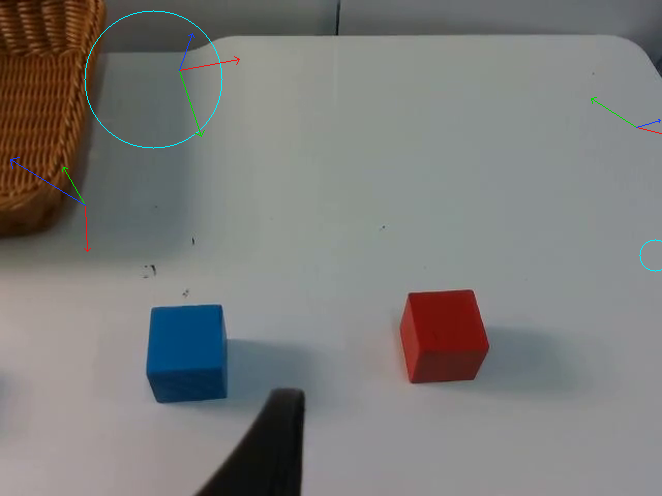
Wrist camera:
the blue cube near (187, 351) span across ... 5.2 cm
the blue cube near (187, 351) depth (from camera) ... 41.7 cm
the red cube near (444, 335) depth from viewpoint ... 43.1 cm
